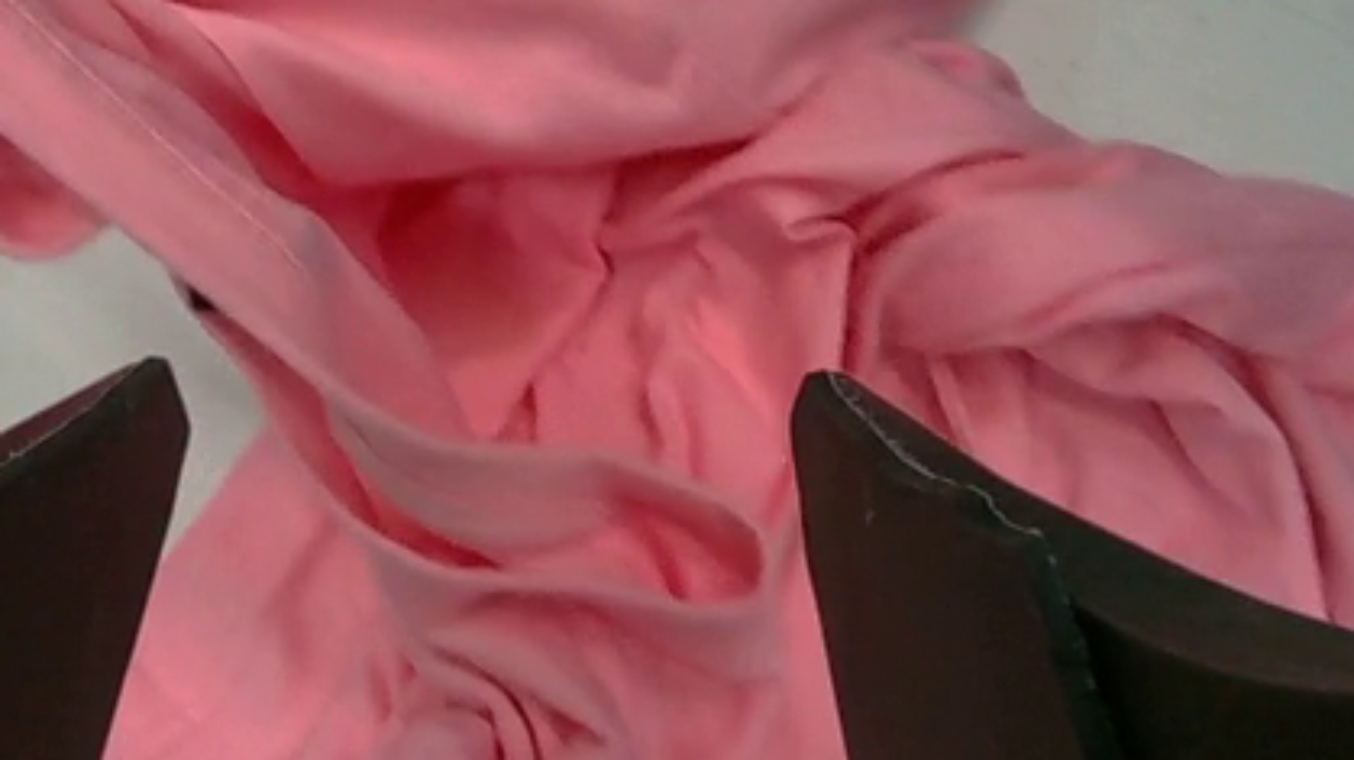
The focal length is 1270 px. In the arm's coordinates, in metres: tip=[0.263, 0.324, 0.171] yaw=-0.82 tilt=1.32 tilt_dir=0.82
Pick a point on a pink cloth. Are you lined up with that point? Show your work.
Pink cloth: at (402, 596)
Going straight down, the gripper lands at: (637, 573)
Offset right in the image ≈ -0.044 m
Offset up in the image ≈ -0.006 m
Image right, in the arm's axes = (cos(yaw), sin(yaw)) = (cos(-0.82), sin(-0.82)) = (0.682, -0.731)
Image up, in the arm's axes = (-sin(yaw), cos(yaw)) = (0.731, 0.682)
Move = offset right · image right + offset up · image up = -0.044 · (0.682, -0.731) + (-0.006) · (0.731, 0.682) = (-0.034, 0.028) m
Target = tip + move = (0.263, 0.324) + (-0.034, 0.028) = (0.229, 0.352) m
Length of the move = √((-0.034)² + 0.028²) = 0.044 m
Lined up (within 0.02 m)? 0.044 ≥ 0.02, so no
